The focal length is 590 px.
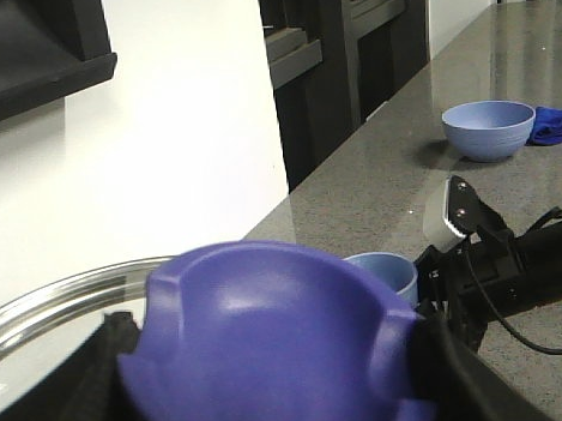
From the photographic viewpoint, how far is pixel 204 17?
0.74m

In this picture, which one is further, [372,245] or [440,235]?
[372,245]

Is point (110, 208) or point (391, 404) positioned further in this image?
point (110, 208)

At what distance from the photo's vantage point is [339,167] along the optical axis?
1053 millimetres

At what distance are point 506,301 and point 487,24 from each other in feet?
5.91

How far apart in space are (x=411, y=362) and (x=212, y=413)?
0.125 ft

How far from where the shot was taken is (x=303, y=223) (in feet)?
2.88

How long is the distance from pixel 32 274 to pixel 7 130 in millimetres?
134

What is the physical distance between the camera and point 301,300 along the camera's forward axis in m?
0.13

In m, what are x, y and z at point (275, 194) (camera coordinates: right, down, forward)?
(-0.010, -0.025, 0.944)

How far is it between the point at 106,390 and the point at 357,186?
0.89 m

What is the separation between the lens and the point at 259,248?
0.13 m

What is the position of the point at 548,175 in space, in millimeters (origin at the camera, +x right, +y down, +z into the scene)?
(405, -53, 903)

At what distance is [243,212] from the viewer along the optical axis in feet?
2.85

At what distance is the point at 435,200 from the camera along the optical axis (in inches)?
18.30

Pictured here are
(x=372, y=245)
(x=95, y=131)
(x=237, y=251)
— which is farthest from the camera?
(x=372, y=245)

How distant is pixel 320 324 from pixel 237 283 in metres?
0.02

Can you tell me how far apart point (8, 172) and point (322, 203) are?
512 mm

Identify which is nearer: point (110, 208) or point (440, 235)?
point (440, 235)

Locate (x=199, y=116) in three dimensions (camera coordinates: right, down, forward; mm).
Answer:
(-105, -120, 752)

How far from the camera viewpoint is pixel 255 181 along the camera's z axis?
2.921 feet

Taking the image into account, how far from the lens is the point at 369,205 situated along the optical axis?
0.90 m

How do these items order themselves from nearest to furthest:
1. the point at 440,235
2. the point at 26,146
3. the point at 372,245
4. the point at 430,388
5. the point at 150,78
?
the point at 430,388
the point at 440,235
the point at 26,146
the point at 150,78
the point at 372,245
